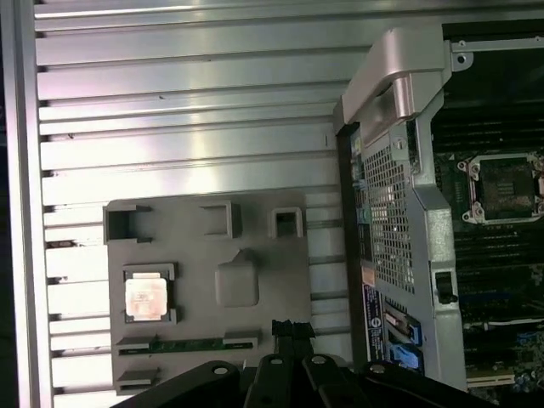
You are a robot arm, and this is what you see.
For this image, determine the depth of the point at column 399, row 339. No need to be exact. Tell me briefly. Roughly 31 centimeters from the viewpoint.
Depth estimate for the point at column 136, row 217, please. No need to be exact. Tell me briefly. Depth: 37 centimeters.
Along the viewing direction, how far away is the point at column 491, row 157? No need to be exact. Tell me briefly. Approximately 36 centimeters.
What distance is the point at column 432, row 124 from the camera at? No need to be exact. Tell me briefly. Its depth is about 36 centimeters.
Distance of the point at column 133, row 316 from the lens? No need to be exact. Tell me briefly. The point at column 133, row 316 sits about 35 centimeters away.
